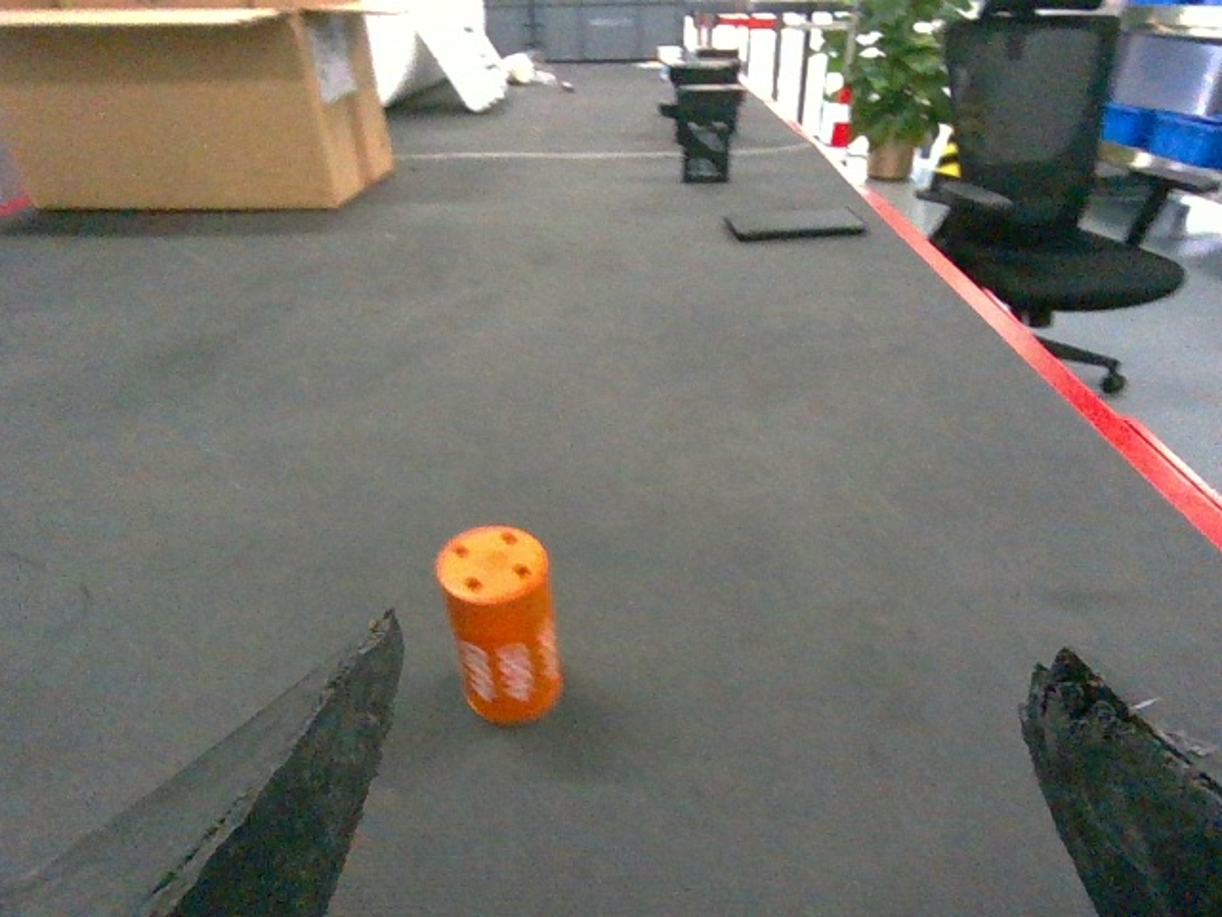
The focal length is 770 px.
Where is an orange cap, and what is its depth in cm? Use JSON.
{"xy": [503, 625], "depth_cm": 31.0}
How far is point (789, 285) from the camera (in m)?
0.82
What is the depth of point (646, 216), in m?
1.04
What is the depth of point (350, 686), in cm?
8.7
